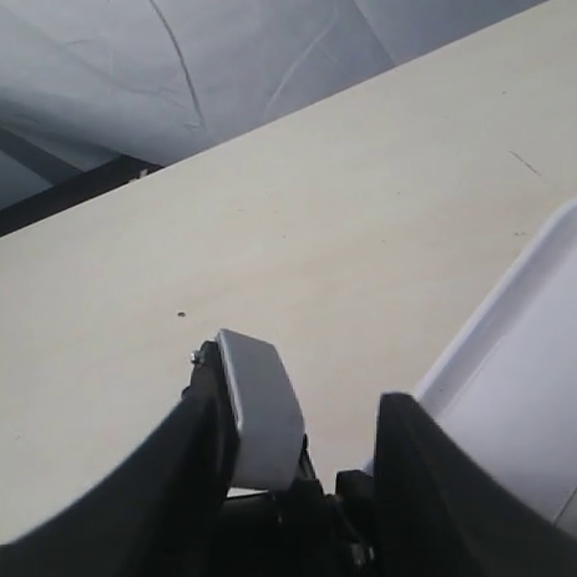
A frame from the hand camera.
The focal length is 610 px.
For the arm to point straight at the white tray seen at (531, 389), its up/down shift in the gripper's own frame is 90 millimetres down.
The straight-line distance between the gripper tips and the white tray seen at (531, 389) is 222 millimetres.
